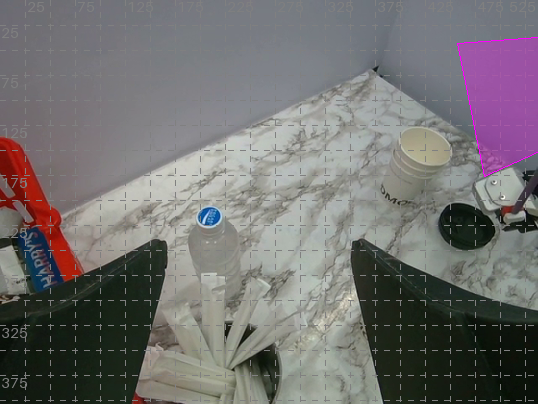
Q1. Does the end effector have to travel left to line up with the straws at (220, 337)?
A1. Yes.

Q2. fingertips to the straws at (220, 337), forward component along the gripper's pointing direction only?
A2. Close to 34mm.

